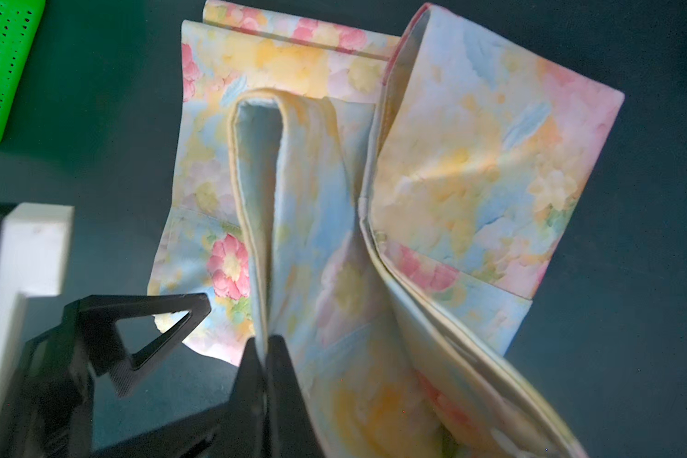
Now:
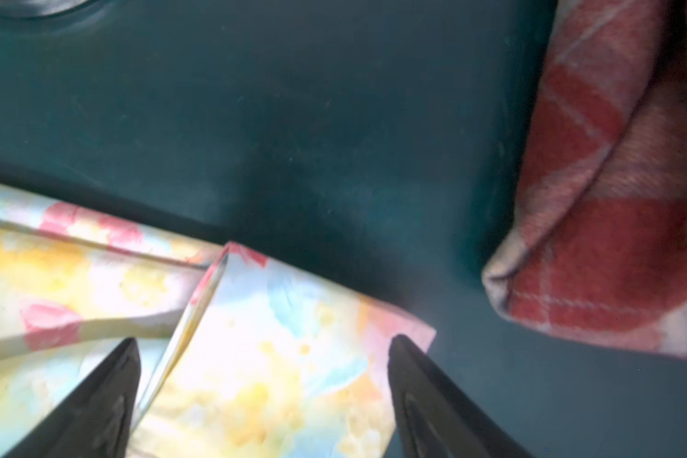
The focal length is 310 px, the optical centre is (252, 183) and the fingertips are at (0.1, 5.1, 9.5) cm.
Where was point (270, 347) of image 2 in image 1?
[472, 101]
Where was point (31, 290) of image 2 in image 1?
[286, 80]
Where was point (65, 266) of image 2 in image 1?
[311, 57]
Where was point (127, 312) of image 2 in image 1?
[349, 95]
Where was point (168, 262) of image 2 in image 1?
[382, 58]
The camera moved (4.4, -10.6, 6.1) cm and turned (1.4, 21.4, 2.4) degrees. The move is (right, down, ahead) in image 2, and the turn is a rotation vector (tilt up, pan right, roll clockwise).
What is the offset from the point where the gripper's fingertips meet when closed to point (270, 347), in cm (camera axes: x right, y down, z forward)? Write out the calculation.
In image 1: (472, 101)
Lens distortion: small, but non-square pixels can throw off triangulation
Depth by eye ≈ 13.3 cm
Right of the camera ≈ 0.8 cm
Down from the camera ≈ 6.6 cm
From the fingertips = (right, down, depth) − fingertips = (0.8, 6.6, 13.3) − (0.1, 5.1, 9.5) = (0.7, 1.5, 3.8) cm
If I closed now, would that point be between the fingertips? no
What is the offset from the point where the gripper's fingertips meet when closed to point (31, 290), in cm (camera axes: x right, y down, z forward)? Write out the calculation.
In image 1: (286, 80)
Lens distortion: small, but non-square pixels can throw off triangulation
Depth by eye ≈ 14.1 cm
Right of the camera ≈ -10.1 cm
Down from the camera ≈ 4.5 cm
From the fingertips = (right, down, depth) − fingertips = (-10.1, 4.5, 14.1) − (0.1, 5.1, 9.5) = (-10.2, -0.6, 4.6) cm
If I closed now, would that point be between the fingertips? no
